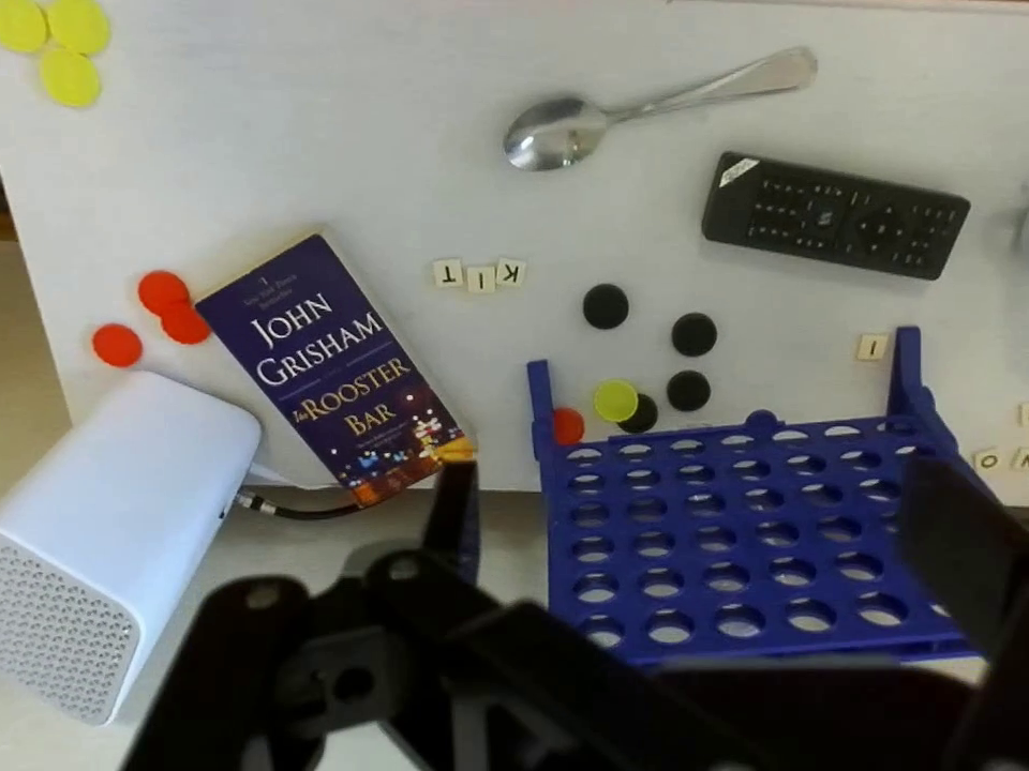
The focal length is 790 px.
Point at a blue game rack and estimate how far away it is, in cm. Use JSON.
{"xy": [725, 558], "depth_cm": 43.0}
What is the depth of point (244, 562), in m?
0.61
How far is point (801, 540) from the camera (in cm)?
43.5
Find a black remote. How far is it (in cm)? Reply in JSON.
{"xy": [795, 210], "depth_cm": 48.8}
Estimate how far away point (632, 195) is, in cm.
50.8
